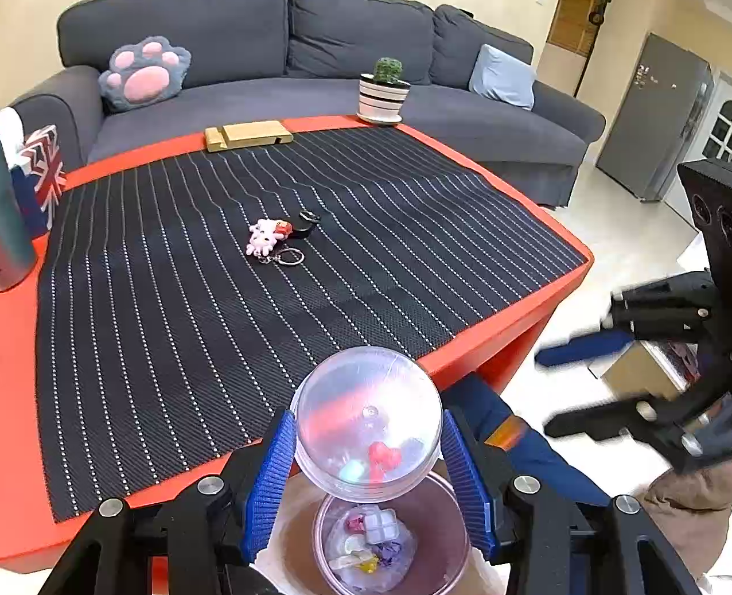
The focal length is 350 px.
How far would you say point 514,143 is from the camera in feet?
3.88

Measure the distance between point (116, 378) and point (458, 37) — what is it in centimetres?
171.5

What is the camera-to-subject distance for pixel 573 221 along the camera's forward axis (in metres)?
1.64

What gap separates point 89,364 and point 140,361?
44 mm

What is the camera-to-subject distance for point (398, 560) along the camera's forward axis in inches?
18.47

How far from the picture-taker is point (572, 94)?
105.08 inches

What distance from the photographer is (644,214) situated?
227.2cm

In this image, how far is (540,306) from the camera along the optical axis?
0.32 m

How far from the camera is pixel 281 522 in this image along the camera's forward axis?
519 millimetres

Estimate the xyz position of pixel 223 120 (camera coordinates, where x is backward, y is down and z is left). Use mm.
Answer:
(-657, -393, 307)

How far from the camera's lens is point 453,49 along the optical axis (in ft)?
4.16

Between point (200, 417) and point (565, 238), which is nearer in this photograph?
point (200, 417)

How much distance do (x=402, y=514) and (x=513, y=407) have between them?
392 mm

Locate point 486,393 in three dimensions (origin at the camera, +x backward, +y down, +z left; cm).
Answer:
(-52.6, 15.0, -19.3)

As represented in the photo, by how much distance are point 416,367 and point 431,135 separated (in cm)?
100.7

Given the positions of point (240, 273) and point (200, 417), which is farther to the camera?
point (240, 273)

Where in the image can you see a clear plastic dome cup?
[369,424]
